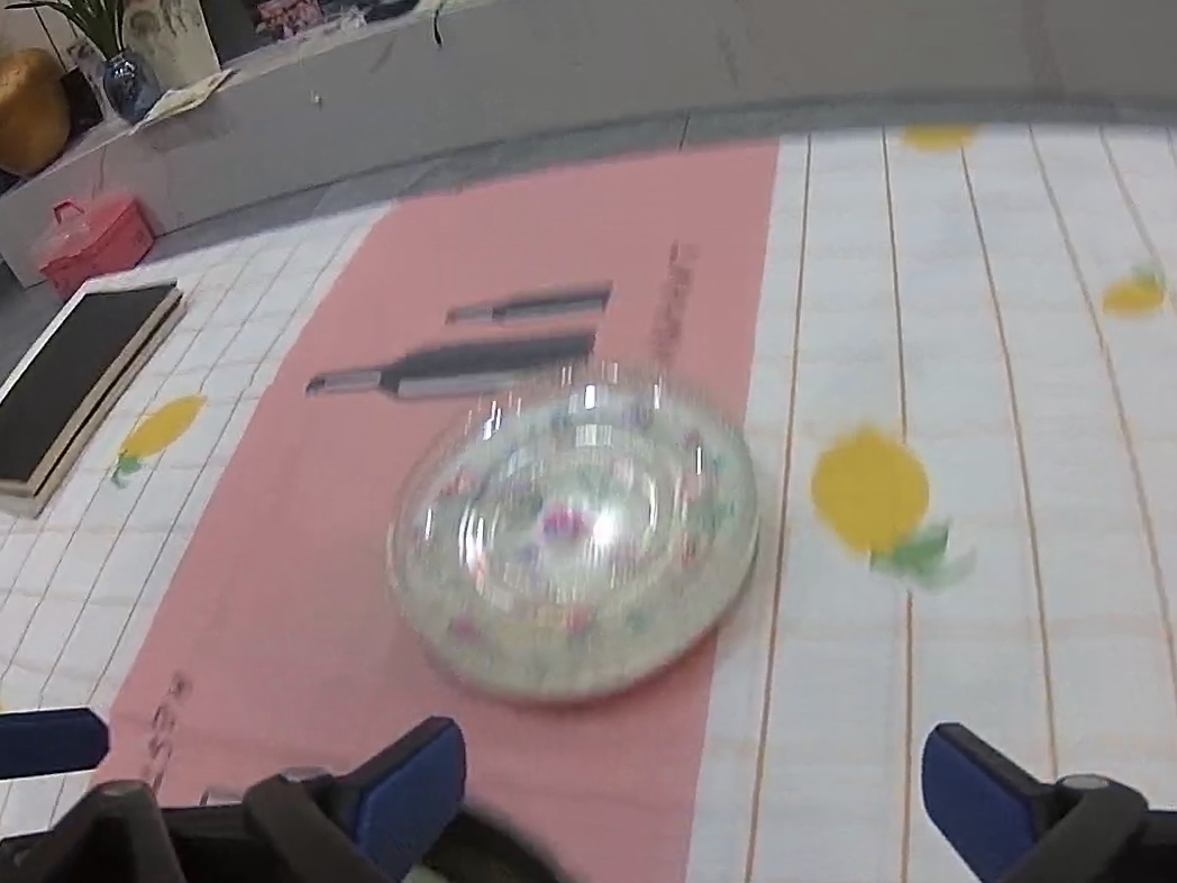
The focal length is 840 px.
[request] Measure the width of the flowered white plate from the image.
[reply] Around 15.2 cm
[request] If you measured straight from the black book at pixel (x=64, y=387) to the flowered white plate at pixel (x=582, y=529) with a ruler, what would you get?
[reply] Around 47.4 cm
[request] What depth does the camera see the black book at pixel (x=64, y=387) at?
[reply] Around 50.0 cm
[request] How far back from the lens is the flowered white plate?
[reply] Around 34.1 cm
